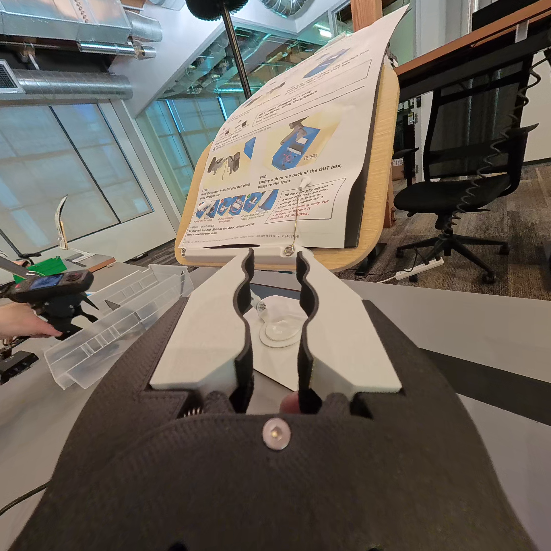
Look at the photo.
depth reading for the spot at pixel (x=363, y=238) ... 8.2 inches
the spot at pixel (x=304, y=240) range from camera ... 9.0 inches
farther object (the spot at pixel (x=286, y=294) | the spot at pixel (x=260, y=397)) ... the spot at pixel (x=286, y=294)
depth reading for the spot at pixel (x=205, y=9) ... 54.5 inches
